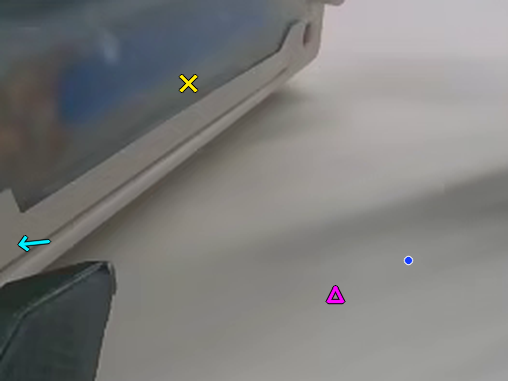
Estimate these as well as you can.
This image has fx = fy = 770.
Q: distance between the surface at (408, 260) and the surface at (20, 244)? about 16.6 centimeters
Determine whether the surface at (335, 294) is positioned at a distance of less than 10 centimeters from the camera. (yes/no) no
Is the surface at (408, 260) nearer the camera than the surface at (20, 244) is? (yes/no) no
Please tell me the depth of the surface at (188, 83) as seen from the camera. about 32.0 centimeters
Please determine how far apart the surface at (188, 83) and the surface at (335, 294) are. about 10.5 centimeters
